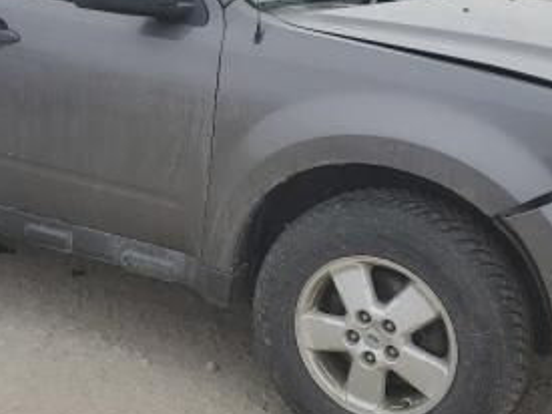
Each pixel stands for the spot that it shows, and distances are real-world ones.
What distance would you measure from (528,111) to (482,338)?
626mm

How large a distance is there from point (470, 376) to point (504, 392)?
10 centimetres

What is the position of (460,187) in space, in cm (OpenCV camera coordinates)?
(49, -5, 272)

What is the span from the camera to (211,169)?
3.10m

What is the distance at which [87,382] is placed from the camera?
11.3 ft

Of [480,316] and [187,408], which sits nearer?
[480,316]

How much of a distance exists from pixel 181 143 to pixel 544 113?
3.65 feet

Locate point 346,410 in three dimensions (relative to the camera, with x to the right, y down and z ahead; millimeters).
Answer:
(205, 600, 3028)

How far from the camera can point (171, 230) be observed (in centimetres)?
325

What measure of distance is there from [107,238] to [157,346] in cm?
55

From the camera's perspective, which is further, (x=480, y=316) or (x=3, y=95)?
(x=3, y=95)

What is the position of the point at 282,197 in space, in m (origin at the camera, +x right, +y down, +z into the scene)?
(0.02, -0.03, 3.15)

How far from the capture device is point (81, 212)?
342 cm

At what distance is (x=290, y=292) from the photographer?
9.96 feet

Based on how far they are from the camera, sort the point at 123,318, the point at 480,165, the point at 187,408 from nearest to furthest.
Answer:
the point at 480,165 → the point at 187,408 → the point at 123,318

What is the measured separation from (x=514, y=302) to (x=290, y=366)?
72cm

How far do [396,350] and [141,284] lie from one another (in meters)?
1.62

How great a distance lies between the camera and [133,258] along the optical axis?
3.36 metres

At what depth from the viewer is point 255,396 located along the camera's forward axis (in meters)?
3.43

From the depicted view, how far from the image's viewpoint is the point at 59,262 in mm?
4424

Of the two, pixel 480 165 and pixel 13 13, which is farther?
pixel 13 13

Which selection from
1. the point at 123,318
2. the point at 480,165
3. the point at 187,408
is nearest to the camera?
the point at 480,165

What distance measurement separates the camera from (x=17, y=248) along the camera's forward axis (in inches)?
180
